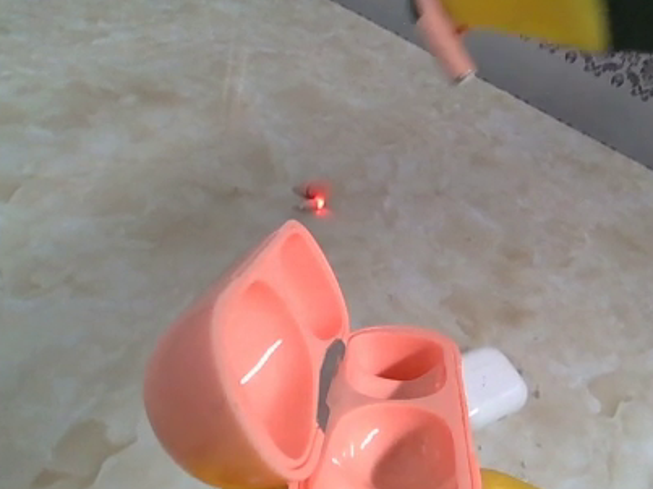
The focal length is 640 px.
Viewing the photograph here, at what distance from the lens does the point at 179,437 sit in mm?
66

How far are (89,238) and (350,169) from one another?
0.21 m

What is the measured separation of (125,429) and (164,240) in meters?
0.14

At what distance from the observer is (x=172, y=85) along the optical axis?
1.805 feet

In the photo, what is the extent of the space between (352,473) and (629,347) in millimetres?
415

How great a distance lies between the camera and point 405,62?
700mm

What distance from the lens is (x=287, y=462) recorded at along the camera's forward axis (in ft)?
0.21

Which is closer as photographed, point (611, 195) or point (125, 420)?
point (125, 420)

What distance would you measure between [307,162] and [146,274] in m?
0.18

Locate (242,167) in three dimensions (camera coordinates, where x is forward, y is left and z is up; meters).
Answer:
(0.484, 0.062, 0.057)

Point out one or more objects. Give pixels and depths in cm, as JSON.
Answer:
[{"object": "pink-orange plastic charging case", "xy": [383, 457], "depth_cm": 8.0}]

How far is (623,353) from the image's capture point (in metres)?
0.42

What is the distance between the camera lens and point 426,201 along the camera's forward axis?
507mm

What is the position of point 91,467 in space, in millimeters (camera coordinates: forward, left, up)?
(288, 104, -100)

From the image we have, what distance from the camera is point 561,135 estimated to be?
0.66 metres

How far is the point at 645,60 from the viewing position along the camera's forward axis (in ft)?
2.23

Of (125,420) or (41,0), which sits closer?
(125,420)

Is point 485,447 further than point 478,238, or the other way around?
point 478,238
